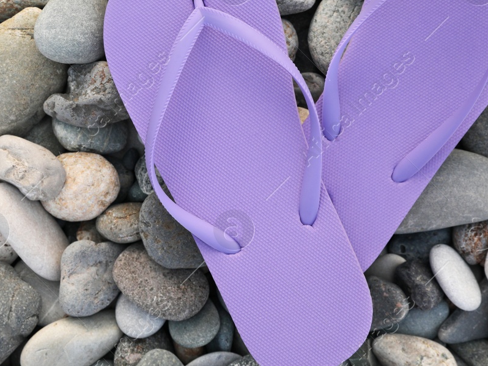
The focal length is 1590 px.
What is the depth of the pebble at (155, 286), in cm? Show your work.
Endpoints: (114, 263), (204, 304)
Physical size ≈ 5.4 cm
Size in pixels = √((204 − 114)² + (304 − 263)²) = 99 px
Depth = focal length × physical size ÷ size in pixels = 1590 × 5.4 ÷ 99 = 86.7 cm
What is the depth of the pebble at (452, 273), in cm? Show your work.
Endpoints: (436, 244), (473, 310)
Physical size ≈ 4.1 cm
Size in pixels = √((473 − 436)² + (310 − 244)²) = 76 px
Depth = focal length × physical size ÷ size in pixels = 1590 × 4.1 ÷ 76 = 85.8 cm
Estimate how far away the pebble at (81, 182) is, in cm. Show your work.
Endpoints: (41, 201), (113, 201)
Physical size ≈ 4.0 cm
Size in pixels = 113 − 41 = 72 px
Depth = focal length × physical size ÷ size in pixels = 1590 × 4.0 ÷ 72 = 88.3 cm
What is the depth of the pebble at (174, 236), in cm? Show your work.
Endpoints: (141, 204), (199, 266)
Physical size ≈ 4.6 cm
Size in pixels = √((199 − 141)² + (266 − 204)²) = 85 px
Depth = focal length × physical size ÷ size in pixels = 1590 × 4.6 ÷ 85 = 86.0 cm
